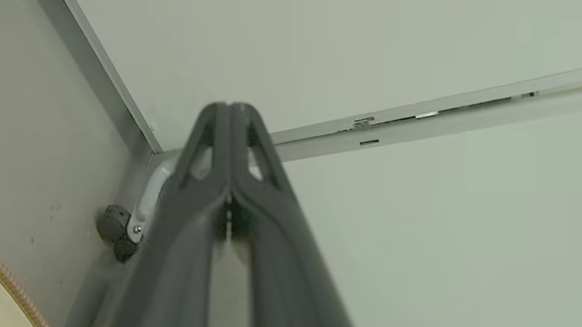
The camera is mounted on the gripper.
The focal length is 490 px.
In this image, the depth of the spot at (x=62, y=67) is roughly 80.0cm.
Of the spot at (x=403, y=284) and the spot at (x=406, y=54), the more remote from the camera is the spot at (x=403, y=284).
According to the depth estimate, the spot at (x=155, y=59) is 81.9cm from the camera.
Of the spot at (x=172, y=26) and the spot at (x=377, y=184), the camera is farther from the spot at (x=377, y=184).
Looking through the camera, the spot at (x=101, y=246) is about 84.6cm away.
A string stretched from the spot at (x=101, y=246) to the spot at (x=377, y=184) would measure 54.5cm.
